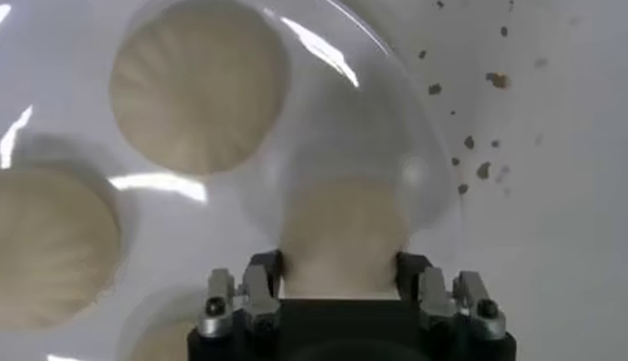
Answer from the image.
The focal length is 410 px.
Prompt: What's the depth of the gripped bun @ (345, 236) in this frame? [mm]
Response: About 223 mm

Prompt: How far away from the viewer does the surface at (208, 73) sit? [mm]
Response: About 193 mm

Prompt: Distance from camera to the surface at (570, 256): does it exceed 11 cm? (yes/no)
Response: Yes

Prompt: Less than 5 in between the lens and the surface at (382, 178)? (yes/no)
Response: No

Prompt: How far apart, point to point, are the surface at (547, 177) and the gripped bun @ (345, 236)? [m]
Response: About 0.15 m

